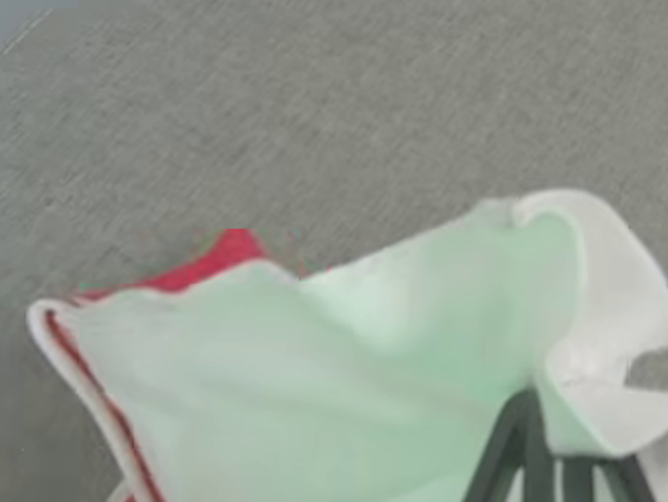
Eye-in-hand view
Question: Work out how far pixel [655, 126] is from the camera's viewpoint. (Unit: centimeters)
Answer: ~31.0 centimeters

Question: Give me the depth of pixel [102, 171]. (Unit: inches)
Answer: ~10.8 inches

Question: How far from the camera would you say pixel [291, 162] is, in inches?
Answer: ~11.0 inches

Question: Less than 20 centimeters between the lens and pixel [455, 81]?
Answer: Nope

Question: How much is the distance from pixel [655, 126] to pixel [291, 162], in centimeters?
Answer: ~13.8 centimeters

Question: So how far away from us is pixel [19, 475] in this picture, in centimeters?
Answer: ~22.9 centimeters

